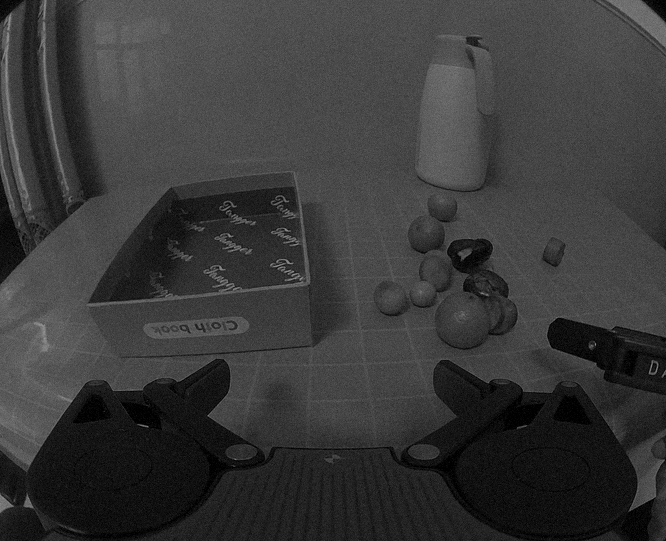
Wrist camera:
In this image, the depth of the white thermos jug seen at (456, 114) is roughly 38.8 centimeters.
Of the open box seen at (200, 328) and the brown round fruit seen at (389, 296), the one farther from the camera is the brown round fruit.
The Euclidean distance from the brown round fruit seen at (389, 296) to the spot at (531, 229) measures 28.8 centimeters.
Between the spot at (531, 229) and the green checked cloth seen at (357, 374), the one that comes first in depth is the green checked cloth seen at (357, 374).
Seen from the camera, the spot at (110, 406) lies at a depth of 6.7 centimeters.
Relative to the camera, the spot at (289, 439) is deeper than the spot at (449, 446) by 10.2 centimeters.
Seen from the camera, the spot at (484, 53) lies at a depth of 30.3 centimeters.
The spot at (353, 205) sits 41.6 centimeters from the camera.
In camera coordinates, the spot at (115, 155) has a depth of 53.1 centimeters.
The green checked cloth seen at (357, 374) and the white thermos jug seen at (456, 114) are 40.5 centimeters apart.
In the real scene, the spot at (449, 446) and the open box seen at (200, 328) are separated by 17.6 centimeters, point to point.
